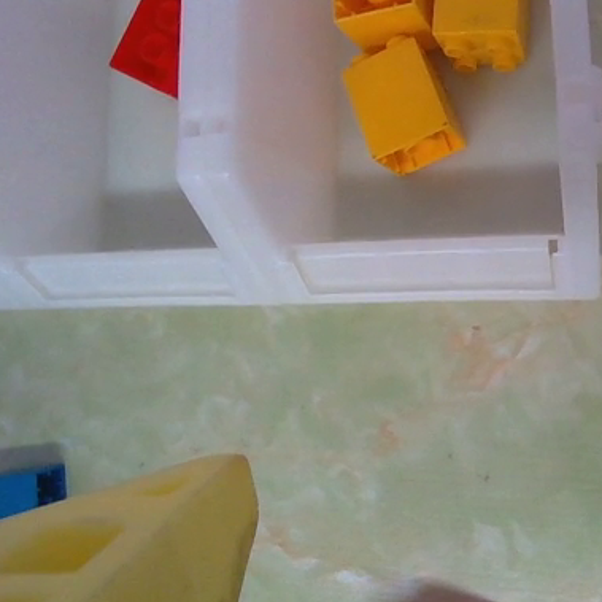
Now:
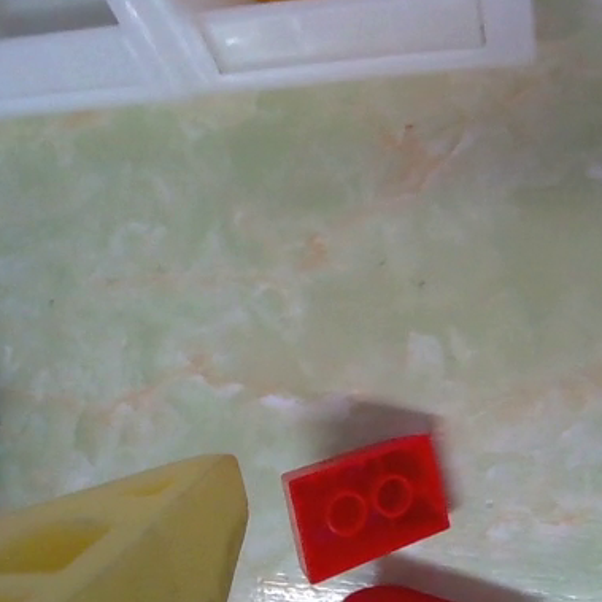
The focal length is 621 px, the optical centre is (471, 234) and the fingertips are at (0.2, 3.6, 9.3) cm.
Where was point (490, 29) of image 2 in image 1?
[559, 277]
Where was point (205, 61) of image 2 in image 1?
[297, 283]
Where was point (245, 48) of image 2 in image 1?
[333, 275]
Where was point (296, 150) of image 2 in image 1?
[372, 343]
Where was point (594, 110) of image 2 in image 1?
out of view
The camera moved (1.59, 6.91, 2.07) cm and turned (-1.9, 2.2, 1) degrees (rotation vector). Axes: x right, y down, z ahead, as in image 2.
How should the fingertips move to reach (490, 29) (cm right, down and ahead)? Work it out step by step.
Same point in image 1: (559, 277)
Lens distortion: small
Corrected for the turn = (559, 277) rotated by (1.9, -2.2, -1) degrees = (535, 255)
Parallax in y = 255 − 29 = 226 px
Pixels from centre = 255 − 234 = 21 px
Depth = (focal length × move down − pixels from centre × move ahead) ÷ parallax = (621 × 6.91 − 21 × 2.07) ÷ 226 = (4291.11 − 43.47) ÷ 226 = 4247.64 ÷ 226 = 18.8 cm
Right of the camera = (x − centre x) × depth ÷ focal length = (490 − 471) × 18.8 ÷ 621 = 0.6 cm
Down from the camera = (y − centre y) × depth ÷ focal length = (29 − 234) × 18.8 ÷ 621 = -6.2 cm
Offset = (right, down, depth) − fingertips = (0.6, -6.2, 18.8) − (0.2, 3.6, 9.3) = (0.4, -9.8, 9.5) cm
Would closing now pinch that exact spot? no
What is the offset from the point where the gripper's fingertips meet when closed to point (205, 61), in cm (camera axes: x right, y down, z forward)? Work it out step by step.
Same point in image 1: (297, 283)
Lens distortion: small
Corrected for the turn = (297, 283) rotated by (1.9, -2.2, -1) degrees = (272, 266)
Parallax in y = 266 − 61 = 205 px
Pixels from centre = 266 − 234 = 32 px
Depth = (focal length × move down − pixels from centre × move ahead) ÷ parallax = (621 × 6.91 − 32 × 2.07) ÷ 205 = (4291.11 − 66.24) ÷ 205 = 4224.87 ÷ 205 = 20.6 cm
Right of the camera = (x − centre x) × depth ÷ focal length = (205 − 471) × 20.6 ÷ 621 = -8.8 cm
Down from the camera = (y − centre y) × depth ÷ focal length = (61 − 234) × 20.6 ÷ 621 = -5.7 cm
Offset = (right, down, depth) − fingertips = (-8.8, -5.7, 20.6) − (0.2, 3.6, 9.3) = (-9.0, -9.3, 11.3) cm
Would closing now pinch that exact spot? no
